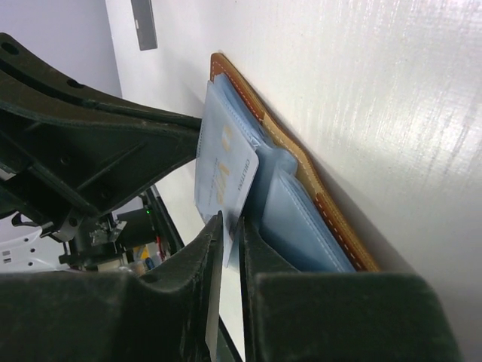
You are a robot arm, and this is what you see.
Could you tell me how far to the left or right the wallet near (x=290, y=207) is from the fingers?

right 22 millimetres

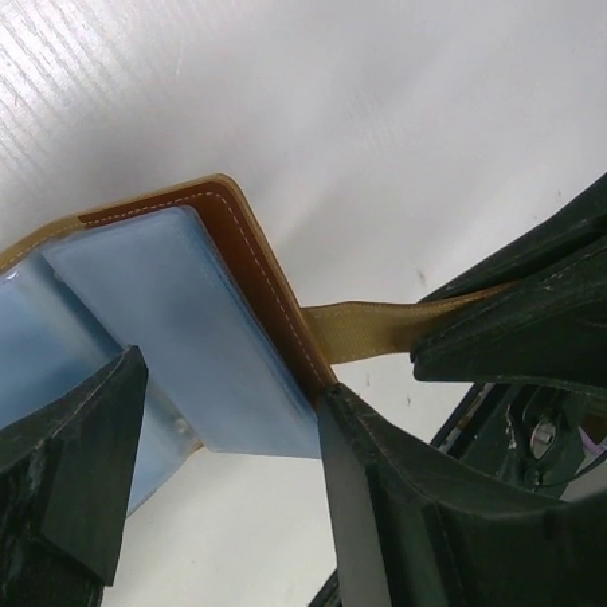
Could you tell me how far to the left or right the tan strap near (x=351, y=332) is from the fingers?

right 31 millimetres

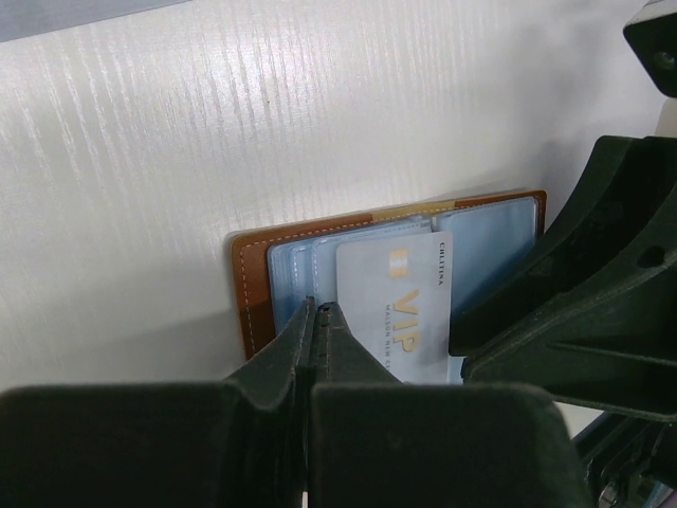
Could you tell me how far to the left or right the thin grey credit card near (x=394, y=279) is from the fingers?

right 27 millimetres

